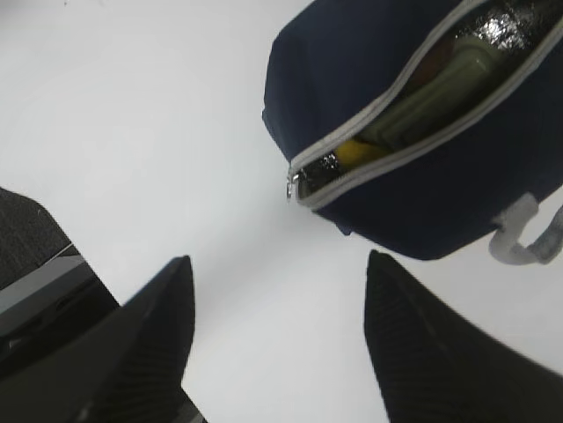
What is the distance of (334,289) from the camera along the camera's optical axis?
39.2cm

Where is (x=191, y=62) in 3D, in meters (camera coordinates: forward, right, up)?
(0.411, -0.088, 0.126)

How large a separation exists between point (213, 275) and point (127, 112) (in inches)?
6.81

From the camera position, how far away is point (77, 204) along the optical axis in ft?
1.326

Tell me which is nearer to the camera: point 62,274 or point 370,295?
point 370,295

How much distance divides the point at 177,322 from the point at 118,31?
1.276ft

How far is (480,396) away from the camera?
61mm

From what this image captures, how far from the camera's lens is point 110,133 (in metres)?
0.408

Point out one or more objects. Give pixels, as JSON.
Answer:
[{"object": "sage-green lunch box", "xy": [439, 87]}, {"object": "yellow banana", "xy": [352, 152]}, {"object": "lunch bag", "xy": [352, 87]}]

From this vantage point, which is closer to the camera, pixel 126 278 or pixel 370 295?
pixel 370 295

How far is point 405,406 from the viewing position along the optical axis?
90mm

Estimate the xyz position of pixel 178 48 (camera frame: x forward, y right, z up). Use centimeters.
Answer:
(41.2, -10.0, 14.0)

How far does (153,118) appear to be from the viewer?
0.408m

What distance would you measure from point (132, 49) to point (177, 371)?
379 mm

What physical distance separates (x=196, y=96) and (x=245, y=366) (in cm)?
25.2

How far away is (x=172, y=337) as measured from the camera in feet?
0.318

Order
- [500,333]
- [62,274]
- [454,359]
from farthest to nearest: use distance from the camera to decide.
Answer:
1. [62,274]
2. [500,333]
3. [454,359]

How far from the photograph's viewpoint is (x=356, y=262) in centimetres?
39.4
